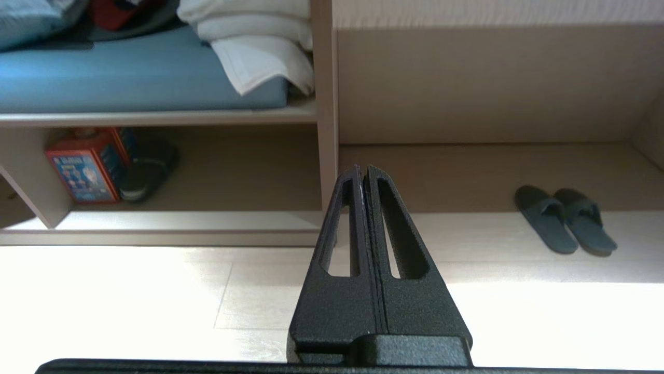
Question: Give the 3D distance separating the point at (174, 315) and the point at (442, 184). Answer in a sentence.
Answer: A straight line from the point at (174, 315) to the point at (442, 184) would be 90.6 centimeters long.

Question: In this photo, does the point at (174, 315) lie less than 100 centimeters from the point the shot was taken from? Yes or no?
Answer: Yes

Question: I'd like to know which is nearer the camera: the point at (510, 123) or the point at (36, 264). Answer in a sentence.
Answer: For the point at (510, 123) versus the point at (36, 264), closer to the camera is the point at (36, 264).

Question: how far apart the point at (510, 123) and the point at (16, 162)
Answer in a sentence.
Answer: As the crow flies, the point at (510, 123) to the point at (16, 162) is 155.9 centimeters.

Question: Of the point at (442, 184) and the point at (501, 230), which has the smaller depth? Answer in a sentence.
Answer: In the comparison between the point at (442, 184) and the point at (501, 230), the closer to the camera is the point at (501, 230).

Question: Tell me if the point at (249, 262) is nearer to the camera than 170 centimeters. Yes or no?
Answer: Yes

